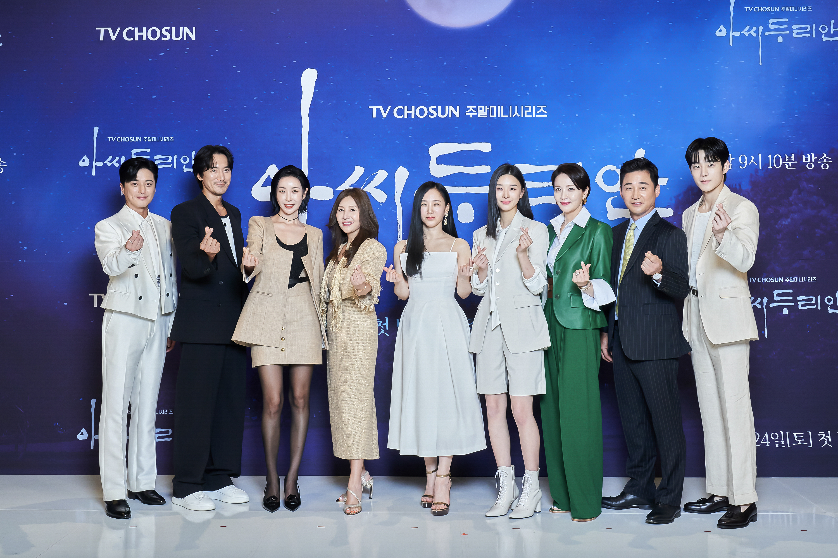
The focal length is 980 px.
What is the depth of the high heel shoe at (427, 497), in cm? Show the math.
Opposite edges: (430, 470), (426, 508)
Actual span across the line of sight ~ 19.8 cm
Span in the image = sqrt((430 - 426)**2 + (508 - 470)**2) = 38 px
Distance from the camera = focal length * actual span / span in the image = 980 * 19.8 / 38 = 510.6 cm
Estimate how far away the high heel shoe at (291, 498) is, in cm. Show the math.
Opposite edges: (296, 481), (296, 510)
Actual span across the line of sight ~ 15.0 cm
Span in the image = 510 - 481 = 29 px
Distance from the camera = focal length * actual span / span in the image = 980 * 15.0 / 29 = 506.9 cm
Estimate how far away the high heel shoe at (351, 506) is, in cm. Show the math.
Opposite edges: (348, 488), (348, 515)
Actual span across the line of sight ~ 13.6 cm
Span in the image = 515 - 488 = 27 px
Distance from the camera = focal length * actual span / span in the image = 980 * 13.6 / 27 = 493.6 cm
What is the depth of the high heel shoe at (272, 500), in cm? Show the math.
Opposite edges: (266, 480), (266, 509)
Actual span across the line of sight ~ 15.6 cm
Span in the image = 509 - 480 = 29 px
Distance from the camera = focal length * actual span / span in the image = 980 * 15.6 / 29 = 527.2 cm
